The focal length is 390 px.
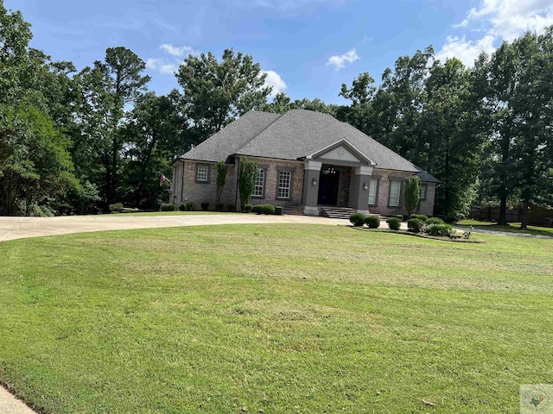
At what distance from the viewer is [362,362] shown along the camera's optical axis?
402 centimetres

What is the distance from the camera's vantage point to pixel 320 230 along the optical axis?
16594 millimetres

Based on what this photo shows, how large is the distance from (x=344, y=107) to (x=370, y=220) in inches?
1229

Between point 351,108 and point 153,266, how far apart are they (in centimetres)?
4278

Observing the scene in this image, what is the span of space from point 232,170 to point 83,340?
942 inches

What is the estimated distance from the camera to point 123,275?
22.6 feet

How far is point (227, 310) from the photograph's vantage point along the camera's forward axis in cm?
532

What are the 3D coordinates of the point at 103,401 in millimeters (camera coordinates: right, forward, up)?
(-1442, 3234, -1622)

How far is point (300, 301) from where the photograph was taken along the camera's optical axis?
589cm

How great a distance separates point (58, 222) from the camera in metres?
15.0

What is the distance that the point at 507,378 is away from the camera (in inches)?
152

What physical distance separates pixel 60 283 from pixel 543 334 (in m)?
7.12

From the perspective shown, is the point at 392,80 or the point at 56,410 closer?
the point at 56,410

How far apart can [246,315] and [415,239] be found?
12.2 metres

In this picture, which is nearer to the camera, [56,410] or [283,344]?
[56,410]

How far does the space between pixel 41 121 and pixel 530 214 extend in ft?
161

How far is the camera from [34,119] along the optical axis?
27.8 m

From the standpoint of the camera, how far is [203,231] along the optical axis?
46.1 ft

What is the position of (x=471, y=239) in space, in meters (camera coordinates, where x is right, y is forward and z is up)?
(8.49, 16.94, -1.41)

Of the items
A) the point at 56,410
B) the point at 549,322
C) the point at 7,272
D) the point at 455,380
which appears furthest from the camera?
the point at 7,272

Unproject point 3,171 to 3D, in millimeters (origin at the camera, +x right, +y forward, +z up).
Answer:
(-17717, 25250, 2330)

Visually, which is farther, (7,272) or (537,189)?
(537,189)

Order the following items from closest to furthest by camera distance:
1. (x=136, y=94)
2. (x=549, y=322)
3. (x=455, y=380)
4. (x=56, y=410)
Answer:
(x=56, y=410)
(x=455, y=380)
(x=549, y=322)
(x=136, y=94)
